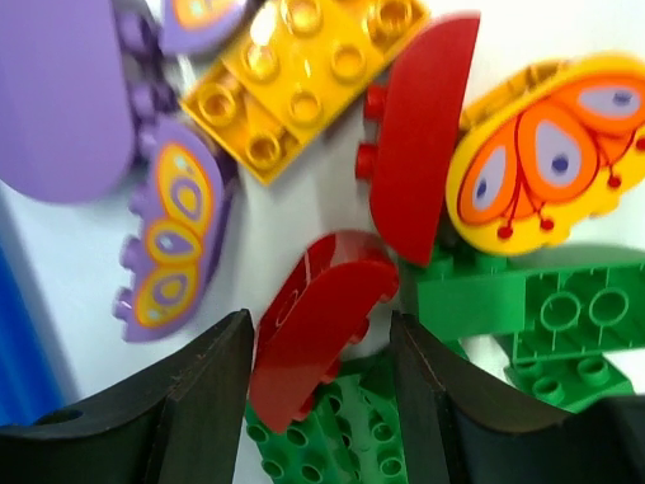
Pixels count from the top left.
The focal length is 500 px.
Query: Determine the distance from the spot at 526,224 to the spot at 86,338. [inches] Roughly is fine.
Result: Approximately 6 in.
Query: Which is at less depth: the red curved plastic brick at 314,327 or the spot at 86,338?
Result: Going with the red curved plastic brick at 314,327.
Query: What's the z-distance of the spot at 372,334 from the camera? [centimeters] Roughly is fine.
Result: I'd say 17 cm.
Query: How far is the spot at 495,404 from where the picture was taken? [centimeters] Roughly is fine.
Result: Depth: 8 cm.
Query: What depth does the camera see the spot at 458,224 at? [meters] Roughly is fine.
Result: I'd say 0.13 m.
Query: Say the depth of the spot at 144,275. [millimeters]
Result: It's roughly 134 mm from the lens.
